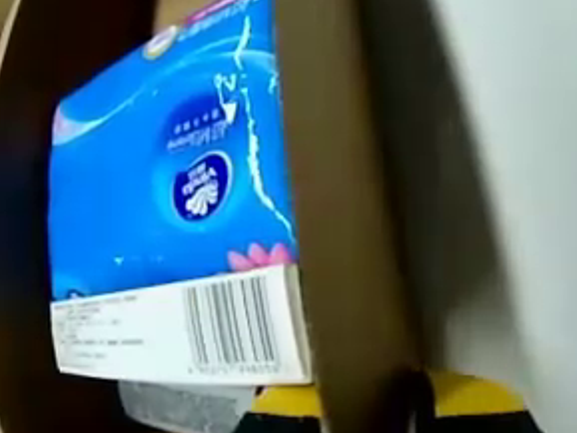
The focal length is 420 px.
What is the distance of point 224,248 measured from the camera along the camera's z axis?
0.361ft

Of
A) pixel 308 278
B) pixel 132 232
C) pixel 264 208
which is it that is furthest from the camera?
pixel 132 232

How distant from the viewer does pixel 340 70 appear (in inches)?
4.65

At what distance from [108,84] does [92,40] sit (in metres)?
0.085

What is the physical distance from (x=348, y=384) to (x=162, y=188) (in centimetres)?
7.7

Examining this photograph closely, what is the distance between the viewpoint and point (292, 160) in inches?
3.09

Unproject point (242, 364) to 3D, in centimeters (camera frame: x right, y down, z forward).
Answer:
(-1.2, 3.5, 9.7)

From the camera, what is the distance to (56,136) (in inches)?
6.56

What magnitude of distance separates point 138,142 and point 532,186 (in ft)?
0.436

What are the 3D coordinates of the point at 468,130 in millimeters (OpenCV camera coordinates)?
(64, -31, 139)

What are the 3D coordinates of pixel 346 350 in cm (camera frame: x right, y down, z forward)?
(1.1, 2.7, 8.3)

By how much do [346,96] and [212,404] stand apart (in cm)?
10.6

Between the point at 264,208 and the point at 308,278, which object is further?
the point at 264,208

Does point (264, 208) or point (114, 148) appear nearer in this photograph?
point (264, 208)

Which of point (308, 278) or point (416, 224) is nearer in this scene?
point (308, 278)

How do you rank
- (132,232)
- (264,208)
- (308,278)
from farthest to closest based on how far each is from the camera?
(132,232) > (264,208) > (308,278)

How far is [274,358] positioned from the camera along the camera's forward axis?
0.093 meters

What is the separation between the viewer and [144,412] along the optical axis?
15.2 cm

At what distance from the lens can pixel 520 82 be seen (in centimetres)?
13.0

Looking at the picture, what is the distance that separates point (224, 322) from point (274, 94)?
59 millimetres

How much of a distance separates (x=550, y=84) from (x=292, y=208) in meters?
0.113

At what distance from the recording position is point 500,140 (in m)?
0.133

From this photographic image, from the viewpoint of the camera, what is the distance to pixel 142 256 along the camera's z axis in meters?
0.125
